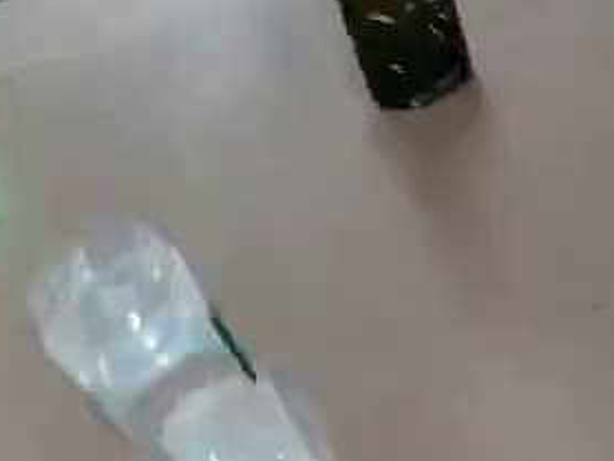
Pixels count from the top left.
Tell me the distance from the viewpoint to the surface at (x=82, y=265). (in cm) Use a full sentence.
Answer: In this image, the depth of the surface at (x=82, y=265) is roughly 22.0 centimetres.
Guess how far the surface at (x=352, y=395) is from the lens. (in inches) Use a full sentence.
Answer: The range from the camera to the surface at (x=352, y=395) is 17.1 inches.
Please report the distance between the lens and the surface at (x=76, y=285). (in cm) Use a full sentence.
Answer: The distance between the lens and the surface at (x=76, y=285) is 21.2 centimetres.
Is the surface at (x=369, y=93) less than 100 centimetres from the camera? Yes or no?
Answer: Yes
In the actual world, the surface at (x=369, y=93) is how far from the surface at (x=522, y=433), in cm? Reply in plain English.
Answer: Straight-line distance, the surface at (x=369, y=93) to the surface at (x=522, y=433): 42.1 centimetres.
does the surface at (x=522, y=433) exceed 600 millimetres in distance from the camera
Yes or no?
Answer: No
